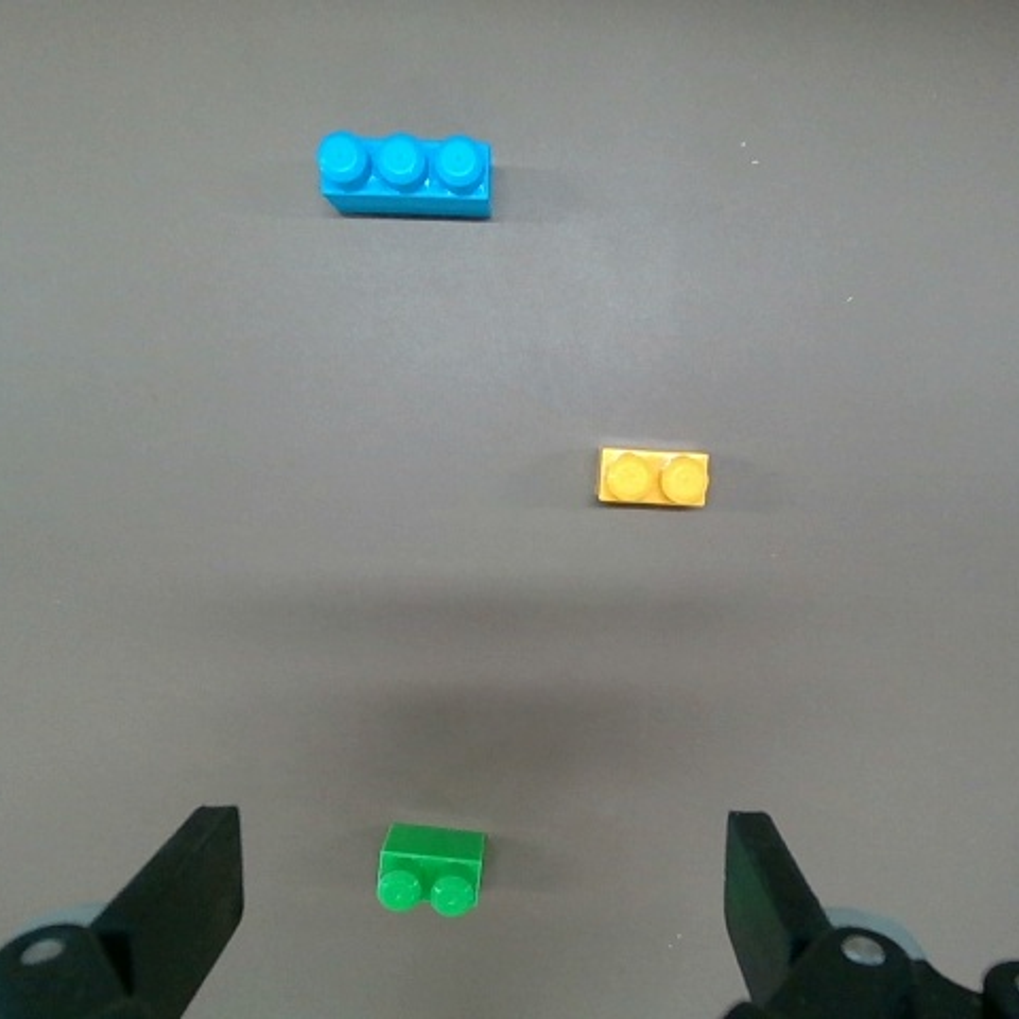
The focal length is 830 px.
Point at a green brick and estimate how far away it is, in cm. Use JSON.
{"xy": [434, 869], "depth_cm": 50.0}
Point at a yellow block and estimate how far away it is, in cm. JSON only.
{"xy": [659, 478], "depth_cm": 47.5}
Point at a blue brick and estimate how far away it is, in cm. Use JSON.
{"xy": [402, 177], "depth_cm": 45.1}
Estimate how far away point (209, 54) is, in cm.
48.1
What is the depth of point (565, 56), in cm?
48.6
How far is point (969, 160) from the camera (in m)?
0.498
